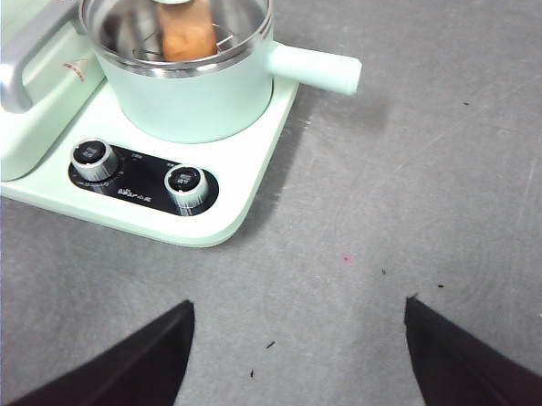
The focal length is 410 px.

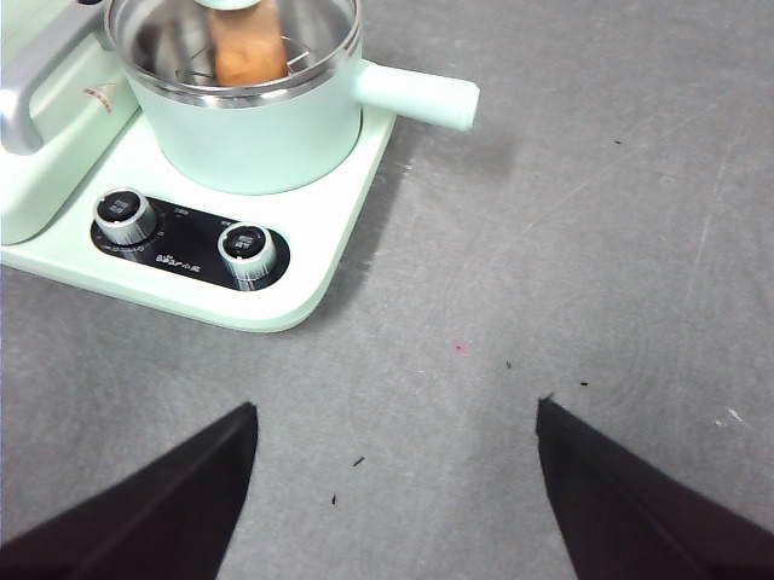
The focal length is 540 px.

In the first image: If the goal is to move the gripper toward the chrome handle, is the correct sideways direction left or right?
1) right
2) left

2

